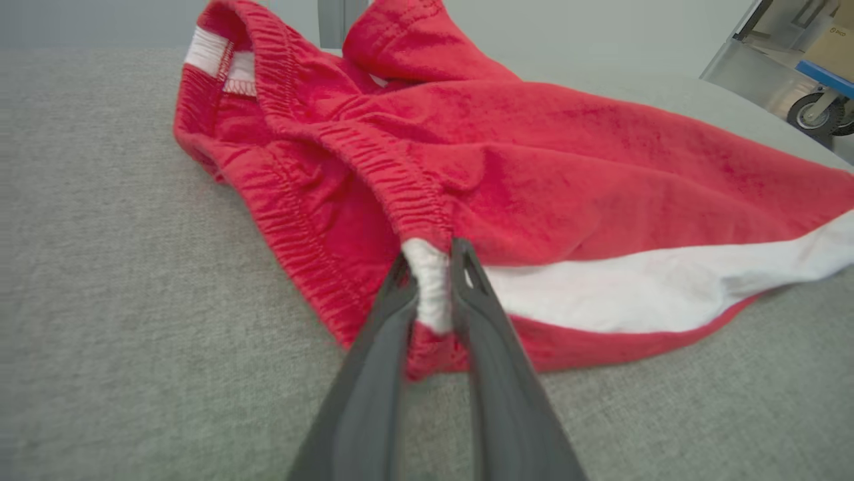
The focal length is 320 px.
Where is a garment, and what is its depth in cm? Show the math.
Location: (636, 218)
Endpoints: (180, 86), (732, 317)
Apparent size = √((732 - 180)² + (317 - 86)²) = 598 px
Physical size ≈ 25.9 cm
Distance = focal length × physical size / apparent size = 320 × 25.9 / 598 = 13.9 cm
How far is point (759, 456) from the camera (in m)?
0.101
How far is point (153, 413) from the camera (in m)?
0.078
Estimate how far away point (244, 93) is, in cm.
15.1
